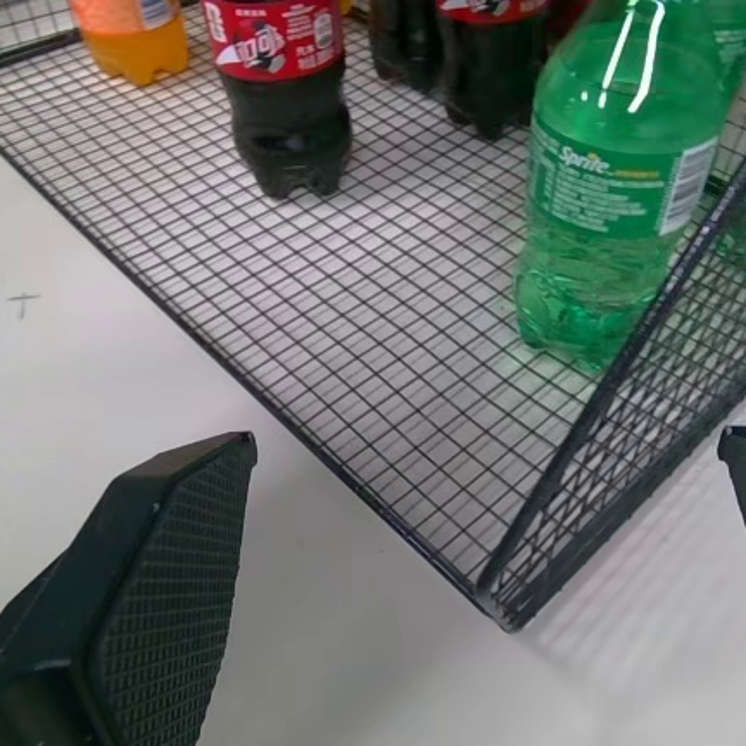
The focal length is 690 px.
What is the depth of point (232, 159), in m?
0.39
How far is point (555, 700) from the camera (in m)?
0.21
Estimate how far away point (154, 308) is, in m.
0.31
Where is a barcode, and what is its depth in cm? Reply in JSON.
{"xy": [695, 164], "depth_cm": 21.5}
